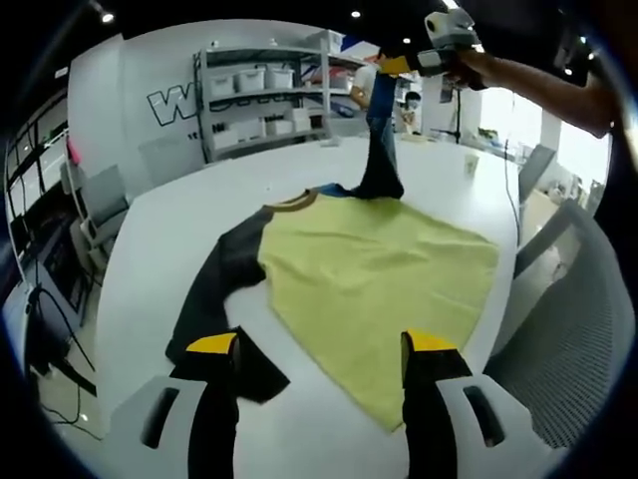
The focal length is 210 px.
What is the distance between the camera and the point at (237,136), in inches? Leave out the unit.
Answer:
80.8
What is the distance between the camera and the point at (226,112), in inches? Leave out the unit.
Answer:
83.9
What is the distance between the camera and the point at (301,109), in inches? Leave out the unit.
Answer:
90.3
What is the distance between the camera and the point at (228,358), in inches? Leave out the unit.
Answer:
3.1
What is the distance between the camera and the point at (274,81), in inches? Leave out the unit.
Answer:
70.1
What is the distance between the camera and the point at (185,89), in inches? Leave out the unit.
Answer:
64.7
